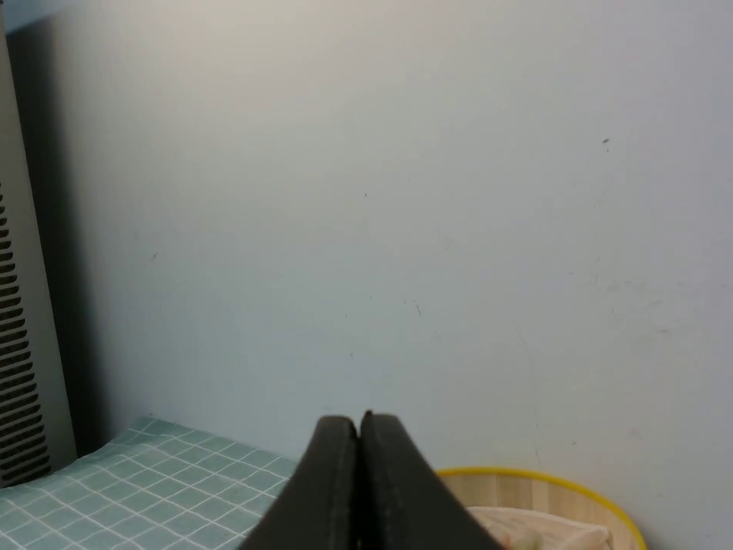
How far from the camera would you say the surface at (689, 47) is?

About 558mm

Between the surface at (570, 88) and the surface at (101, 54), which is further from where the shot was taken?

The surface at (101, 54)

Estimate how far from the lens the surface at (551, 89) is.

About 631mm

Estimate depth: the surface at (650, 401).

About 629mm

